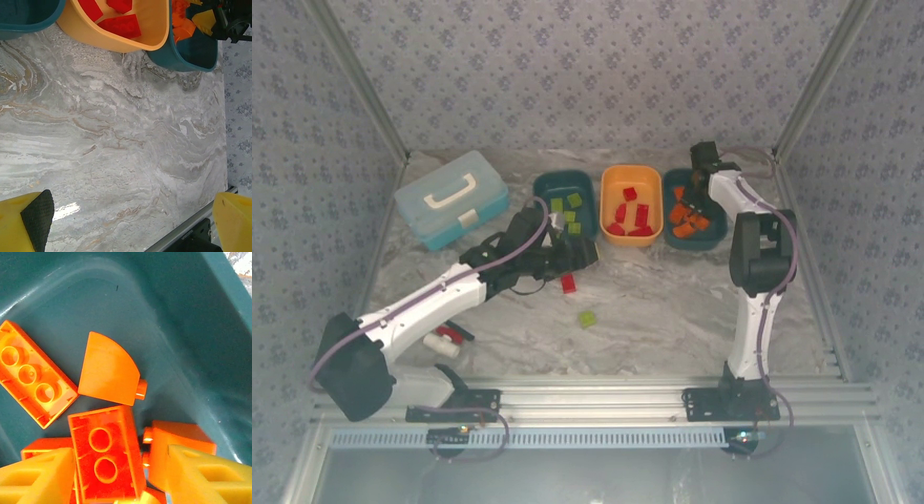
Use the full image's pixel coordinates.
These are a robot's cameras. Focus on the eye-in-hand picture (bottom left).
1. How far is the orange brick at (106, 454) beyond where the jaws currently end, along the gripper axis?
The orange brick at (106, 454) is 0.006 m ahead.
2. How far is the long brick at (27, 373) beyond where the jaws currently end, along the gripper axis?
The long brick at (27, 373) is 0.050 m ahead.
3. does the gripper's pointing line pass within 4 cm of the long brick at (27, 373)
Nope.
